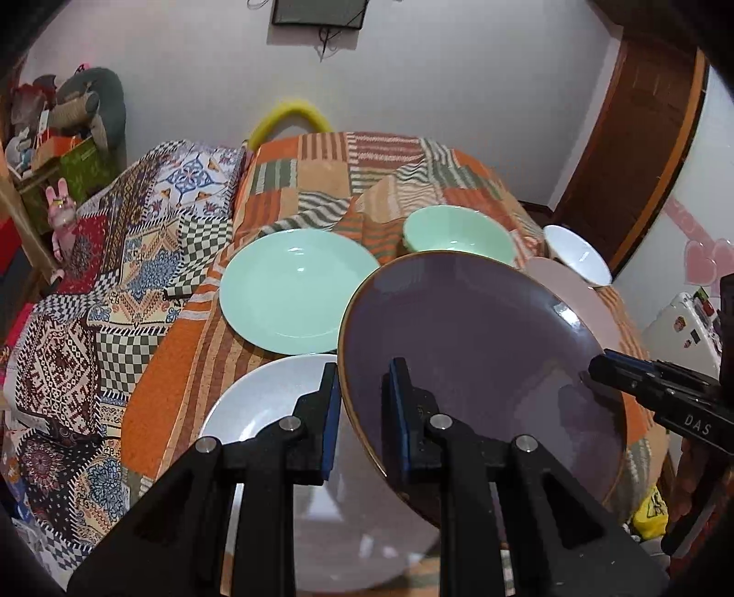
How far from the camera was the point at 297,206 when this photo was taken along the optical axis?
1.562 ft

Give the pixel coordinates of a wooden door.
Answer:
(642, 138)

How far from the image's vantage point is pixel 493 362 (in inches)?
5.87

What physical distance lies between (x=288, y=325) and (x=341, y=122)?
130.2cm

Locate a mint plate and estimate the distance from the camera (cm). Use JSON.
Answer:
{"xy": [298, 290], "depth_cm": 30.6}

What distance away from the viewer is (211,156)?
0.506m

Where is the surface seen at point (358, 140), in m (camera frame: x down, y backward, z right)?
(-0.400, -0.645, -0.024)

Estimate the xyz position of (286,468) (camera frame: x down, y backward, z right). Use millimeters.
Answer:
(44, -61, -21)

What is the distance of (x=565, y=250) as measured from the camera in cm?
40.5

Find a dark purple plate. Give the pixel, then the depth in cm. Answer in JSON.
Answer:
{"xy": [482, 349], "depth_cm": 15.2}

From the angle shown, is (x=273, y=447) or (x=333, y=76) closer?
(x=273, y=447)

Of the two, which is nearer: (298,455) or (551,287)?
(298,455)

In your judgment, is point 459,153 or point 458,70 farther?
point 458,70

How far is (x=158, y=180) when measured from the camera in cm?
44.5

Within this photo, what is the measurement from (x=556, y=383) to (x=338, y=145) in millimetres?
670

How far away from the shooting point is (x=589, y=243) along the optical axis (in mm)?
1650

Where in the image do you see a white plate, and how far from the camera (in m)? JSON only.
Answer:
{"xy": [262, 404], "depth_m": 0.205}

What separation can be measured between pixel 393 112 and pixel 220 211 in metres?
1.156

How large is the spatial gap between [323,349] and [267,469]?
0.192 meters

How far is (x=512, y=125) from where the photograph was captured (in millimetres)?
1392

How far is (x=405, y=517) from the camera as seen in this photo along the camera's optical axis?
0.525 ft
